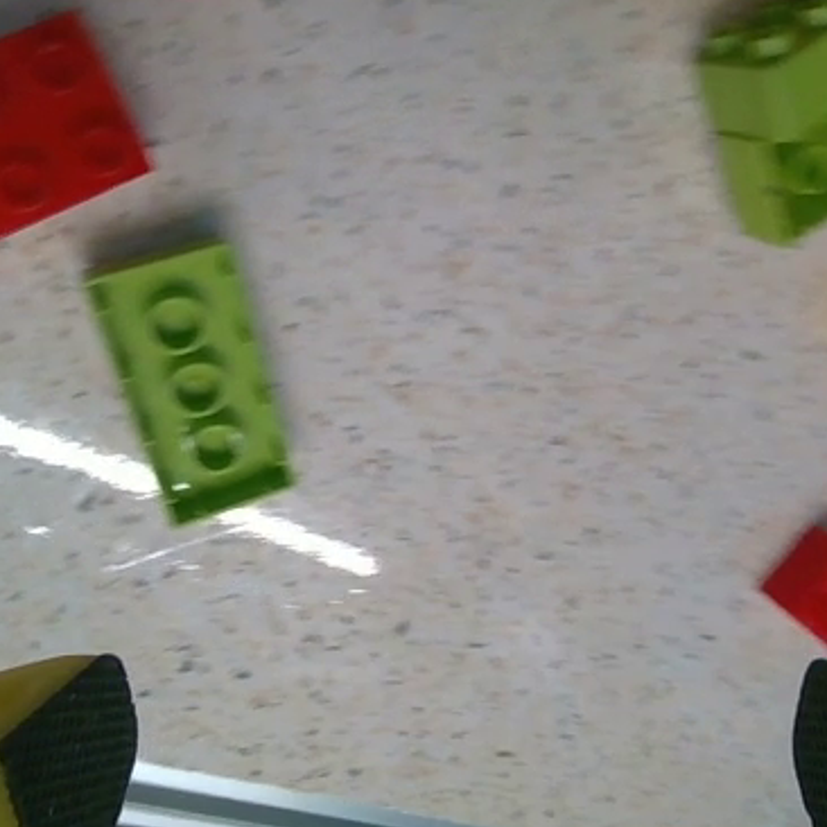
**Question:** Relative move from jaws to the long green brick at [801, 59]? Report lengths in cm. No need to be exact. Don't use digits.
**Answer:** Right eight centimetres; up five centimetres; forward fifteen centimetres.

